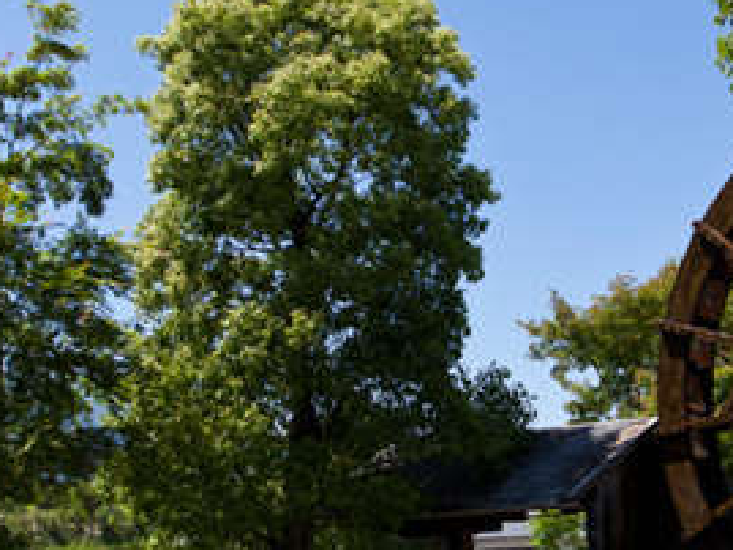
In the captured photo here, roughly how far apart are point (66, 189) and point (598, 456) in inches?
242

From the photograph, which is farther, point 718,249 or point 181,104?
point 181,104

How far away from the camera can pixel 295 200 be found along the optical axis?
12753 mm

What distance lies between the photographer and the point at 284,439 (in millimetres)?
12155

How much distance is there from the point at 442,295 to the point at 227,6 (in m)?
4.15

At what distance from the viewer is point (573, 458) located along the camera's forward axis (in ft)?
41.0

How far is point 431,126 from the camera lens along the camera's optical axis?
13339mm

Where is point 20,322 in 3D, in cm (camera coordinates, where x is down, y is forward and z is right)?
(42, 1054, -303)

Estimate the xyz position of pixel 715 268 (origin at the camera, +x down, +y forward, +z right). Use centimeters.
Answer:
(-7, 1077, 346)

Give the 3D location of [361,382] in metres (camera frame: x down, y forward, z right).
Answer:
(1.18, 12.41, -0.04)

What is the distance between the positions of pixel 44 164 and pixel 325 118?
2.88 metres

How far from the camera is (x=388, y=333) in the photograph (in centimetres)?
1248

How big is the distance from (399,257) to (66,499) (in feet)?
13.4

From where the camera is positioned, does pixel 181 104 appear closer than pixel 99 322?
No

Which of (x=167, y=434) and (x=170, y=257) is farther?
(x=170, y=257)

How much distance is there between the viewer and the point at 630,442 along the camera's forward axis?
11793 mm

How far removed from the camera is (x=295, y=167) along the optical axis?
496 inches

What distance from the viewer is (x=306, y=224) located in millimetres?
13165

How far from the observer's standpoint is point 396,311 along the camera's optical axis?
12.6m

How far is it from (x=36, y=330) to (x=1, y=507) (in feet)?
5.75

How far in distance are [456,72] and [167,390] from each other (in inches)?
205
